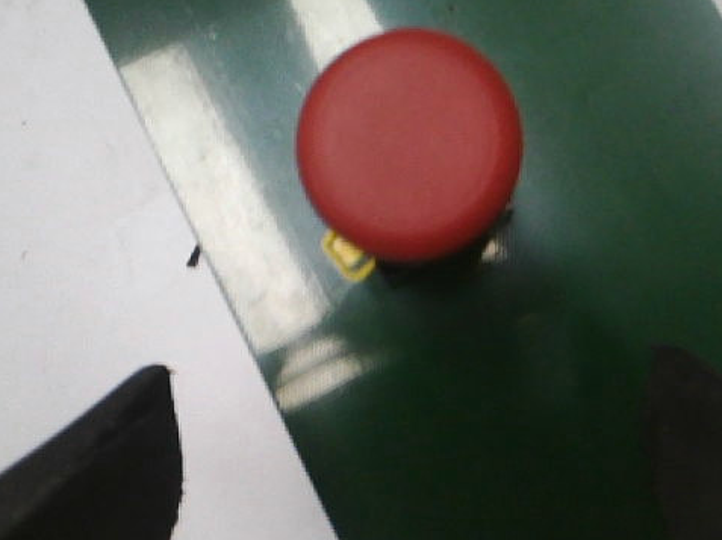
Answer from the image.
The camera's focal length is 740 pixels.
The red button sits 0.054 metres from the gripper's fingertips.
